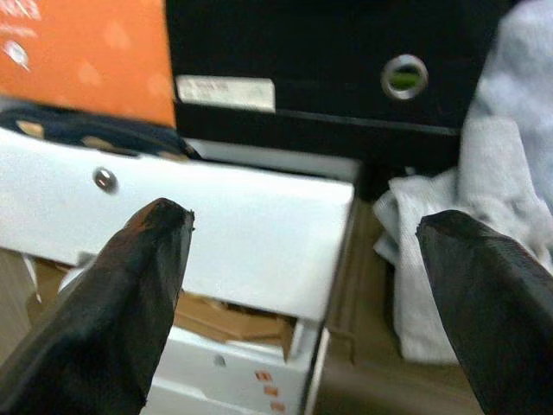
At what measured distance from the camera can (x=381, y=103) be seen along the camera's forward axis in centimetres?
21.8

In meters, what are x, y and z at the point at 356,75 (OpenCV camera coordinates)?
(0.049, -0.078, 0.212)

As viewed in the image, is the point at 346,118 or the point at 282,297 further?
the point at 282,297

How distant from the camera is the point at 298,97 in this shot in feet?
0.75

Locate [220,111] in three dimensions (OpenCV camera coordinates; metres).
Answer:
(-0.040, -0.066, 0.249)

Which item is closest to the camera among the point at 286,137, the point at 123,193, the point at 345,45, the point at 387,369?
the point at 387,369

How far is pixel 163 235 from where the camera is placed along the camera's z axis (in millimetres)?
76

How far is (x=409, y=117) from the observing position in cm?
21.8

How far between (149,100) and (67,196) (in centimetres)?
13.8

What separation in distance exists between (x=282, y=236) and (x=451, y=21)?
0.19 meters

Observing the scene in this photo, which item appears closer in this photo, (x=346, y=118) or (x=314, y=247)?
(x=346, y=118)

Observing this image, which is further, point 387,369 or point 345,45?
point 345,45

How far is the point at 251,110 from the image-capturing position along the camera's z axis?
243mm

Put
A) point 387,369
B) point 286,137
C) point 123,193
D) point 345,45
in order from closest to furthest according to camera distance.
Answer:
1. point 387,369
2. point 345,45
3. point 286,137
4. point 123,193

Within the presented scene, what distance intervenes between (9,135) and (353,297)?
0.34 metres

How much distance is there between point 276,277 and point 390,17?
22.6 centimetres

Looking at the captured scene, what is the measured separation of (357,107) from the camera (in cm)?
22.4

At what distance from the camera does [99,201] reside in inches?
12.90

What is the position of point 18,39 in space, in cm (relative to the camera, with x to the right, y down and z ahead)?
(-20.3, -12.9, 27.5)

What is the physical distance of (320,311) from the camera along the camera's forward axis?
1.098ft

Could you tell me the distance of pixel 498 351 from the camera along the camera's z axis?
0.220 ft

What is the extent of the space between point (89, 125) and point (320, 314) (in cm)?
26.7
